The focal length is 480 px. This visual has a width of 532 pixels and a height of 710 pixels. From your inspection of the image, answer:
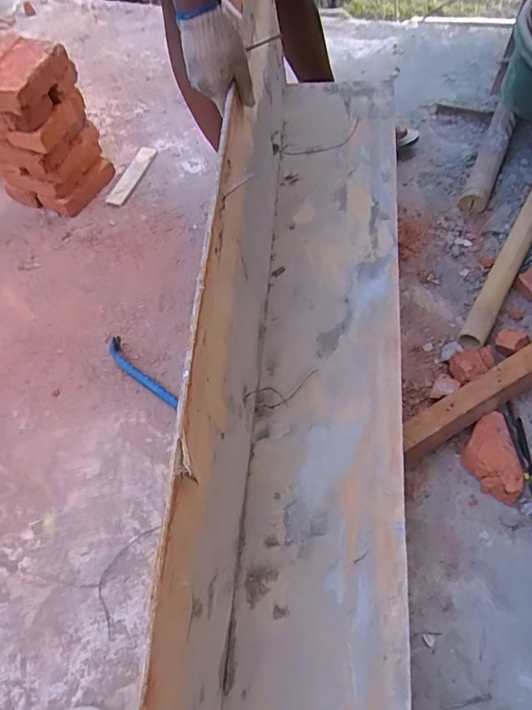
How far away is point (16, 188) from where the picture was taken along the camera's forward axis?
1.292m

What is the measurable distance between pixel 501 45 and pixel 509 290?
3.027 ft

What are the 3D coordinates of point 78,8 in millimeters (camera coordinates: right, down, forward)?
(-691, -1281, 1848)

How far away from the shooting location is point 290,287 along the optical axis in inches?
35.51

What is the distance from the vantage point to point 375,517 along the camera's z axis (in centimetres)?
69.8

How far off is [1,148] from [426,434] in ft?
3.711

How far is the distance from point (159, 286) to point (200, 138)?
55.3cm

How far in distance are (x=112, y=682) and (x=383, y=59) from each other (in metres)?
1.808

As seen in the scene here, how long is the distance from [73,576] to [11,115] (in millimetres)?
931

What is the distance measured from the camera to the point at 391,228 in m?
0.923

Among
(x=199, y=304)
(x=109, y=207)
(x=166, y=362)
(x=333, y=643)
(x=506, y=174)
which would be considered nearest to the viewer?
(x=199, y=304)

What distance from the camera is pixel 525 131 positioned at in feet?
3.996

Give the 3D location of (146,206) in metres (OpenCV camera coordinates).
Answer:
(-0.325, -0.405, 1.342)

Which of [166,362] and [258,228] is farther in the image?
[166,362]

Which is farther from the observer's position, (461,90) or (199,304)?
(461,90)

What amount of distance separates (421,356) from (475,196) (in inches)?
18.03

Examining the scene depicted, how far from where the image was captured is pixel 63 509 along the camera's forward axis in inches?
35.86

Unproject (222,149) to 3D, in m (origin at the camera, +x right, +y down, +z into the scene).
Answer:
(-0.059, -0.280, 0.671)

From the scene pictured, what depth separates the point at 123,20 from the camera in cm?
183.1

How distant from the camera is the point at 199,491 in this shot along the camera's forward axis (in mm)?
527

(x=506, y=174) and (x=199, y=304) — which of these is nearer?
(x=199, y=304)

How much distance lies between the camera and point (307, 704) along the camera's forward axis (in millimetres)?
624

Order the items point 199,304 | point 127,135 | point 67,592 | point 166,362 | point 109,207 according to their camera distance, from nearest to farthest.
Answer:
point 199,304, point 67,592, point 166,362, point 109,207, point 127,135
